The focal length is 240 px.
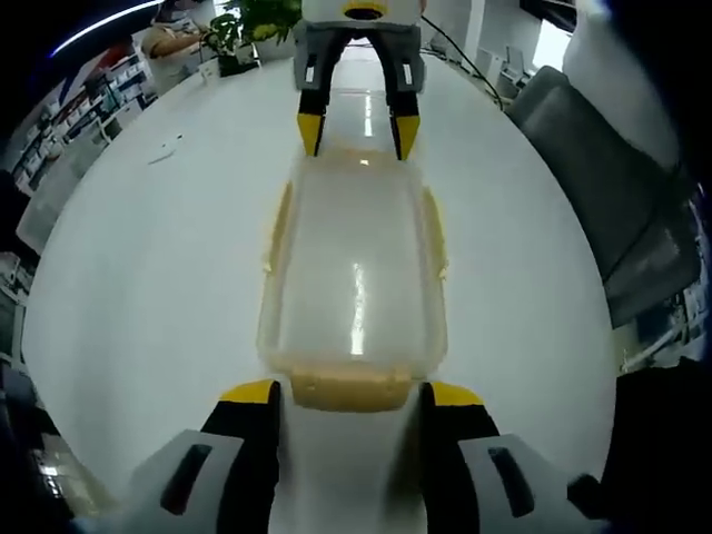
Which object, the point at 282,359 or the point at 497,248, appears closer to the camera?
the point at 282,359

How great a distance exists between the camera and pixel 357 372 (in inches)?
4.45

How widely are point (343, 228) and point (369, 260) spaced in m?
0.03

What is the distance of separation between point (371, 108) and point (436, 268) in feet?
0.82

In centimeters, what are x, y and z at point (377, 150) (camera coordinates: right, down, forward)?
(2.6, -12.7, 21.5)

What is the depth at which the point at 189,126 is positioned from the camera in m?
0.28

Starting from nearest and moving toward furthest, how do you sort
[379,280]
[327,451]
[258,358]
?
[327,451]
[258,358]
[379,280]

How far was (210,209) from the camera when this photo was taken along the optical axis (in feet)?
0.60

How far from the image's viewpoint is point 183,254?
0.540ft

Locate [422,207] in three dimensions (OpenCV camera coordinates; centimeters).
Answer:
(5.8, -5.6, 18.2)

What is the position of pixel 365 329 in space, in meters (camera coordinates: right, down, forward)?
(0.008, 0.033, 0.140)

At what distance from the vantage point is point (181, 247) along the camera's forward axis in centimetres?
16.8

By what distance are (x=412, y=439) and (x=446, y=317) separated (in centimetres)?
8.1

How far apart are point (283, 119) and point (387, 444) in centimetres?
35.4

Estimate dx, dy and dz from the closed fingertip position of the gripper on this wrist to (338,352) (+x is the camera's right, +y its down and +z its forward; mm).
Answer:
(-5, -5, 10)

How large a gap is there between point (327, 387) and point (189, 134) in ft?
1.37

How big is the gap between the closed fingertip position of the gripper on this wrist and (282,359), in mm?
40

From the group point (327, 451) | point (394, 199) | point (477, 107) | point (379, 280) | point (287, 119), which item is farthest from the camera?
point (477, 107)

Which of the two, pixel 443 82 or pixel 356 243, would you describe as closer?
pixel 356 243

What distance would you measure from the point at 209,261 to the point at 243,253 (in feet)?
0.10

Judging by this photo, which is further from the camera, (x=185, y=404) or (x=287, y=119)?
(x=287, y=119)

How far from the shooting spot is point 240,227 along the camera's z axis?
0.17 metres

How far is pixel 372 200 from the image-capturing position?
0.18 metres

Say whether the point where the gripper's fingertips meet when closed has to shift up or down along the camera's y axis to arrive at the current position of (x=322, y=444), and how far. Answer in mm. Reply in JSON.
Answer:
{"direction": "down", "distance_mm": 47}

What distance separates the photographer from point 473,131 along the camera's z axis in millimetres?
249

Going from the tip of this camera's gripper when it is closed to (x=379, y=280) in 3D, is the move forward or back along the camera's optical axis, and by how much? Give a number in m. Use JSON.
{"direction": "forward", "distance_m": 0.030}

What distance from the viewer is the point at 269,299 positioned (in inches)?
5.84
